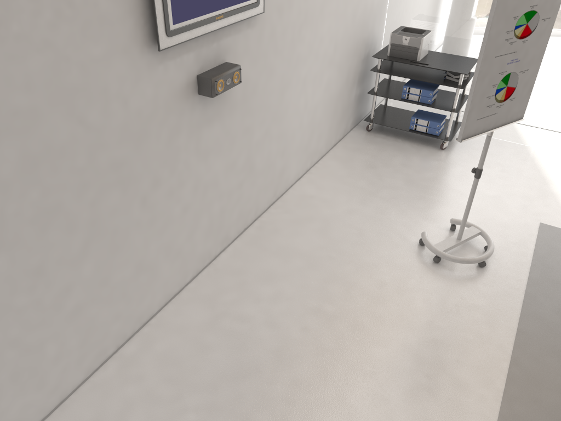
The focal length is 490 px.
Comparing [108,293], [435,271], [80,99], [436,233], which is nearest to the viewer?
[80,99]

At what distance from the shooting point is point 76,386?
273 cm

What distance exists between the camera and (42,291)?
2.31 m

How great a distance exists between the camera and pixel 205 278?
3499 millimetres

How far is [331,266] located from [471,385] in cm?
125

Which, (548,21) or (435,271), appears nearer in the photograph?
(548,21)

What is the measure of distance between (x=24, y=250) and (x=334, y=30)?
10.7 ft

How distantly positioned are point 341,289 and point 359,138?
7.99 feet

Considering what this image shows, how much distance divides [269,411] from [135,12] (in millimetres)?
2149

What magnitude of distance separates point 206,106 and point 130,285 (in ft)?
3.88

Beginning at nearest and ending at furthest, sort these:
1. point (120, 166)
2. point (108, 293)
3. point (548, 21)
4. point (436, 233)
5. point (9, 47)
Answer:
point (9, 47) < point (120, 166) < point (108, 293) < point (548, 21) < point (436, 233)

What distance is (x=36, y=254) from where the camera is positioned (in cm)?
222

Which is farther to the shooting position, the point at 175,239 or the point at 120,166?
the point at 175,239

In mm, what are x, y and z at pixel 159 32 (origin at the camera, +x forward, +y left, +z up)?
(2399, 596, 878)

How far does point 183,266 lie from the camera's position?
131 inches

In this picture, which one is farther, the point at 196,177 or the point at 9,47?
the point at 196,177

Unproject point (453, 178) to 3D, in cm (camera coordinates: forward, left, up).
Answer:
(474, -169, 31)

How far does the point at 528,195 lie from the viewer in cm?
452

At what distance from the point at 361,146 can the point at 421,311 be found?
2421 mm

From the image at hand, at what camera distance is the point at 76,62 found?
6.87ft

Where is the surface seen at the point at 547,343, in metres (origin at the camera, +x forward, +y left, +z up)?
(3.07, -1.69, -0.84)

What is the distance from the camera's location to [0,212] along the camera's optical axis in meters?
1.99

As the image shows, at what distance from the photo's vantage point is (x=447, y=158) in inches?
200
